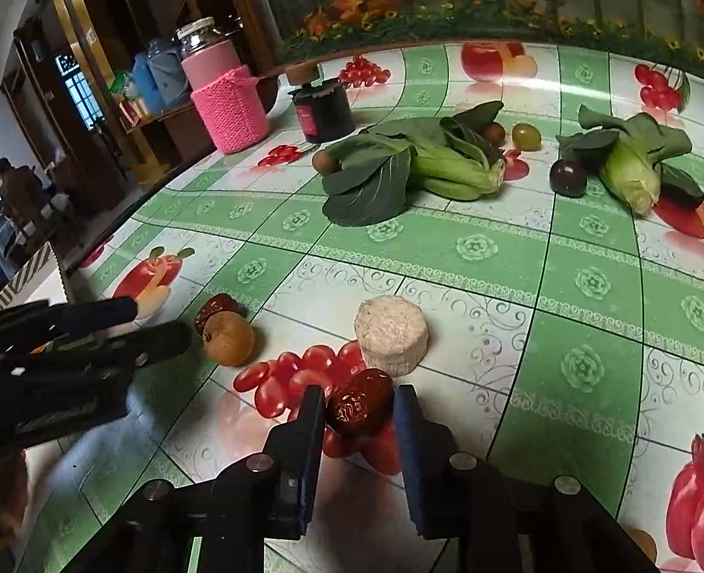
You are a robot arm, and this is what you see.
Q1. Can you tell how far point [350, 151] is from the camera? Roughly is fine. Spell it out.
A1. Ten inches

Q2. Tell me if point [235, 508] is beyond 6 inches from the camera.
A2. Nope

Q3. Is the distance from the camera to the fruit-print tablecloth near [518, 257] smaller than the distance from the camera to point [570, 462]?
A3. Nope

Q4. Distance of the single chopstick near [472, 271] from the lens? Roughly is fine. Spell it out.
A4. Not found

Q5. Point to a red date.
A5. [360, 403]

